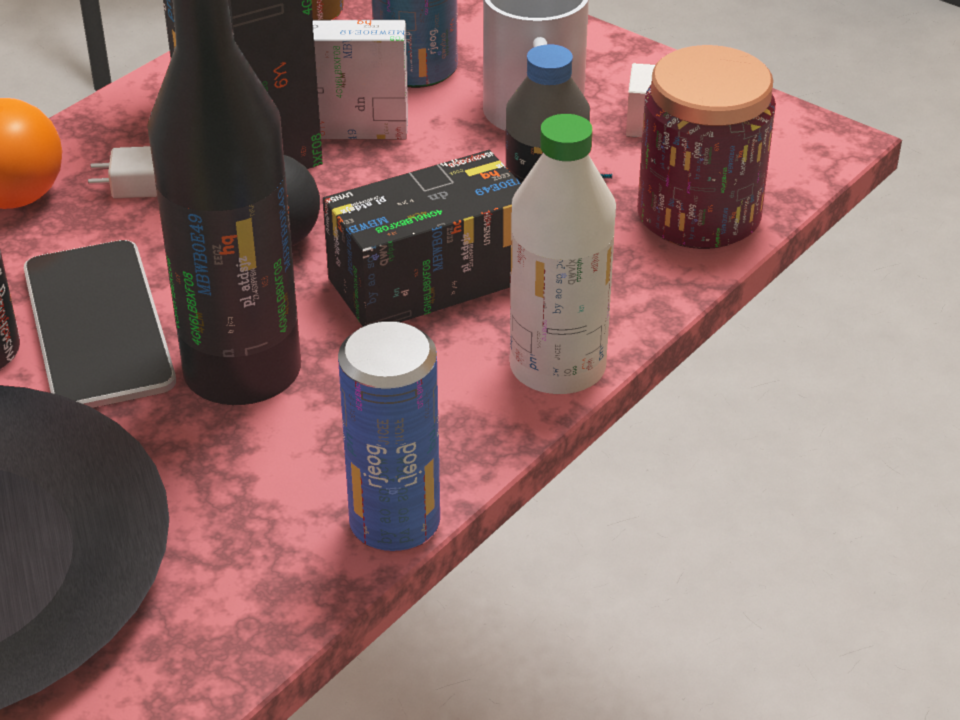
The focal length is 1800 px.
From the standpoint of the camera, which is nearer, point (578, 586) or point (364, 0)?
point (364, 0)

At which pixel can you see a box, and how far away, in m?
(421, 239), 1.154 m

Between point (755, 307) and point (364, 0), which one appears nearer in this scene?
point (364, 0)

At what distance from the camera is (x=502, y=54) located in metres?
1.32

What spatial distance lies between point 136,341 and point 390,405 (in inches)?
10.78

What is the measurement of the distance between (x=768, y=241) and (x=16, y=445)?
1.731 feet

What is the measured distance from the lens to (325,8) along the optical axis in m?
1.46

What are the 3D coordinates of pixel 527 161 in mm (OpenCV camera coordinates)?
(32, -134, 1215)

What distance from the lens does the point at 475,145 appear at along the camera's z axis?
1.35 meters

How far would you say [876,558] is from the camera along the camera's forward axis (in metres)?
2.02

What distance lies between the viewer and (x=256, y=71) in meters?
1.25

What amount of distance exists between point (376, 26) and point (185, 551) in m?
0.46

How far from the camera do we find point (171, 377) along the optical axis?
113.6 centimetres

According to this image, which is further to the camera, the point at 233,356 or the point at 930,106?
the point at 930,106

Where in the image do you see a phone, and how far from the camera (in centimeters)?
[98, 324], 117.6 centimeters

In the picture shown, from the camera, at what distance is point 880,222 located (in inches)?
98.61

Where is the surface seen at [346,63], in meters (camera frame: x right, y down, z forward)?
(-0.097, -0.215, 1.309)

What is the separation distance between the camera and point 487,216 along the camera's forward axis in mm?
1168

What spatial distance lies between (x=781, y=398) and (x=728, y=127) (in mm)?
1084
